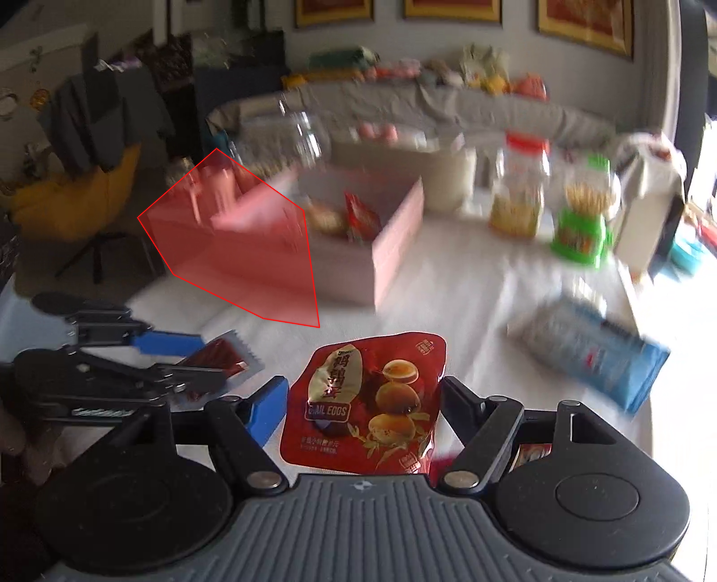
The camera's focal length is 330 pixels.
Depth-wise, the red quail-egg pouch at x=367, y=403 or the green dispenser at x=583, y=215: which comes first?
red quail-egg pouch
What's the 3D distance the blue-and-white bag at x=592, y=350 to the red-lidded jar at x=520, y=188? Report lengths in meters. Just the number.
0.267
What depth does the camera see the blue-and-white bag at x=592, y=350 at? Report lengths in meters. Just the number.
0.235
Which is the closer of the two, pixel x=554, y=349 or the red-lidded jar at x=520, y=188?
pixel x=554, y=349
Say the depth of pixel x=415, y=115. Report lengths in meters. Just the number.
1.895
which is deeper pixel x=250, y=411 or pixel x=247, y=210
pixel x=247, y=210
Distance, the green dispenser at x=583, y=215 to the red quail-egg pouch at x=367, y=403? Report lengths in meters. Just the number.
0.425
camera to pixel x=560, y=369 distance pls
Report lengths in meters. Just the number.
0.250
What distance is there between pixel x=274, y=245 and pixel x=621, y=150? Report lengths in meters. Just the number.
1.635
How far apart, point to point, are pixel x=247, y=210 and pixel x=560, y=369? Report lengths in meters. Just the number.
0.392
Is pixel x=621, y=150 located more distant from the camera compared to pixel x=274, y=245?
Yep.
